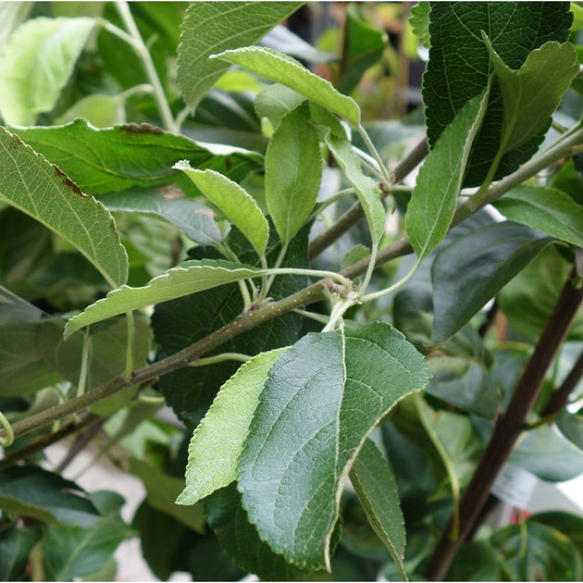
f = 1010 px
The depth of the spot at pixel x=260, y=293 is 31.1 cm.
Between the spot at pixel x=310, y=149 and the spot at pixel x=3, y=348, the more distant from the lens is the spot at pixel x=3, y=348.
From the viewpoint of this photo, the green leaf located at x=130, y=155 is 32.8 cm away.
